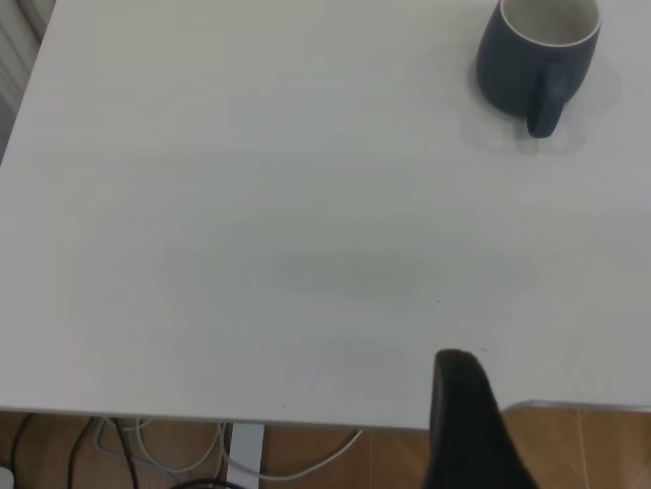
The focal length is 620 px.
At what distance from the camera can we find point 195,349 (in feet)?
1.584

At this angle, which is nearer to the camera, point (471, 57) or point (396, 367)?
point (396, 367)

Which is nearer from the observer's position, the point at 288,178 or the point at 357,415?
the point at 357,415

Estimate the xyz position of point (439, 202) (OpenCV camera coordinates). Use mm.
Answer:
(92, -43, 533)

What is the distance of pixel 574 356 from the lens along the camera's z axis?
47.1 centimetres

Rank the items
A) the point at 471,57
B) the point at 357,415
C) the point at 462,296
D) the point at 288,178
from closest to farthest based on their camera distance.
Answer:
the point at 357,415
the point at 462,296
the point at 288,178
the point at 471,57

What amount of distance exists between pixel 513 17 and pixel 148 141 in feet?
1.130

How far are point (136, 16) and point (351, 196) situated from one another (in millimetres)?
302

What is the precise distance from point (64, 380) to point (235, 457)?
2.440 ft

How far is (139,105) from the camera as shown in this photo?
587 millimetres

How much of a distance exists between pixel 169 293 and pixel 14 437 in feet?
3.026

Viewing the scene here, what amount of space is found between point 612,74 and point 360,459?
812 millimetres

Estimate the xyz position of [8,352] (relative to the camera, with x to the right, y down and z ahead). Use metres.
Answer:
(-0.250, 0.078, 0.486)

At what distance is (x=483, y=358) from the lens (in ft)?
1.548

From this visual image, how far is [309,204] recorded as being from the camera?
536mm

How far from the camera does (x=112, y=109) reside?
23.06 inches

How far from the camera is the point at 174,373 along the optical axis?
0.475m

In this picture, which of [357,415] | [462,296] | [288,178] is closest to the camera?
[357,415]

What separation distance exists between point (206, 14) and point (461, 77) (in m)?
0.263

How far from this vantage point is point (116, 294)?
50.5 centimetres

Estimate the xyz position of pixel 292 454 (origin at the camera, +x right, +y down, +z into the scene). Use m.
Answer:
(-0.074, 0.376, 1.159)

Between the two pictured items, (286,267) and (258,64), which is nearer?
(286,267)

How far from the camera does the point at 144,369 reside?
0.477m
